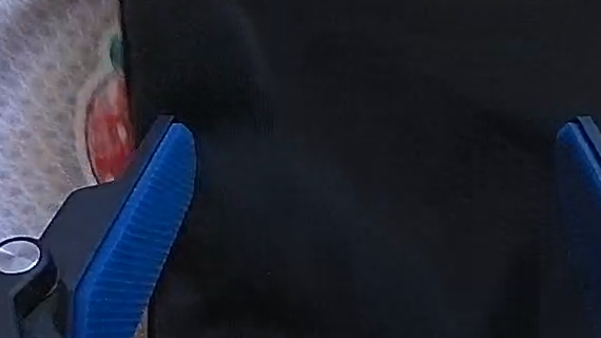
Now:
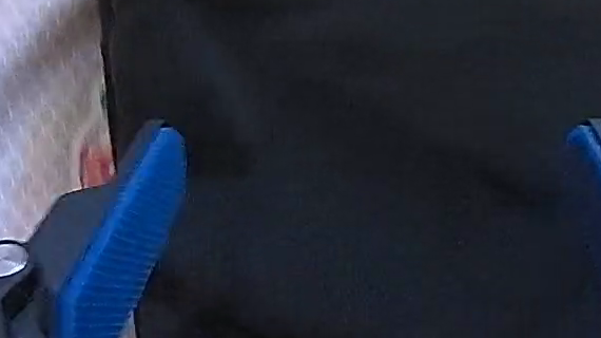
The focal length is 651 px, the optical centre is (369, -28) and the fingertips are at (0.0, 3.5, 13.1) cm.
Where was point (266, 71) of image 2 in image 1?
[290, 22]
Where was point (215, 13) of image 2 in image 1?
out of view
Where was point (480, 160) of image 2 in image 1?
[512, 126]
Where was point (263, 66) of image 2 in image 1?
[287, 17]
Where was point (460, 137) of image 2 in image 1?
[493, 101]
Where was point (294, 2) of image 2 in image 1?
out of view
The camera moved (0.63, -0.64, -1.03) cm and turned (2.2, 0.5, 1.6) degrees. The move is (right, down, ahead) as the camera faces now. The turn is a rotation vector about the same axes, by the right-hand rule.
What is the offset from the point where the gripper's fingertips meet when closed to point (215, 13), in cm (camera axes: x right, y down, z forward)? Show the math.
In image 1: out of view, so can't triangulate
Depth: about 15.0 cm
Right of the camera = (x - centre x) * depth / focal length = (215 - 369) * 15.0 / 651 = -3.5 cm
Down from the camera = (y - centre y) * depth / focal length = (13 - (-28)) * 15.0 / 651 = 0.9 cm
From the fingertips = (right, down, depth) - fingertips = (-3.5, 0.9, 15.0) - (0.0, 3.5, 13.1) = (-3.5, -2.6, 1.9) cm
Would the fingertips close on that exact spot? no
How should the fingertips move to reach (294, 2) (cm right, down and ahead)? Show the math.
In image 1: out of view, so can't triangulate
Depth: about 15.7 cm
Right of the camera = (x - centre x) * depth / focal length = (294 - 369) * 15.7 / 651 = -1.8 cm
Down from the camera = (y - centre y) * depth / focal length = (2 - (-28)) * 15.7 / 651 = 0.7 cm
From the fingertips = (right, down, depth) - fingertips = (-1.8, 0.7, 15.7) - (0.0, 3.5, 13.1) = (-1.8, -2.8, 2.6) cm
Would the fingertips close on that exact spot? no
